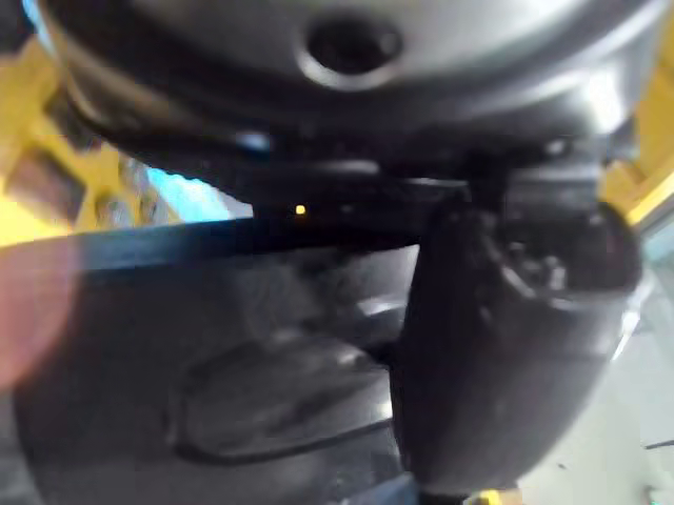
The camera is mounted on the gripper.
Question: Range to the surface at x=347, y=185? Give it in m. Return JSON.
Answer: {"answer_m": 0.059}

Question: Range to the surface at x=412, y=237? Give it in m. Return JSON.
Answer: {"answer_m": 0.078}

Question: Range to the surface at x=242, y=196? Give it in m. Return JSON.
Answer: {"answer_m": 0.065}

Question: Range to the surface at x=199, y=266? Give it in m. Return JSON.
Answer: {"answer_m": 0.068}

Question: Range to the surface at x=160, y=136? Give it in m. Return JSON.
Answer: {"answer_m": 0.053}

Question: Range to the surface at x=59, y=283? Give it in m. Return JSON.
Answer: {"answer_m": 0.061}

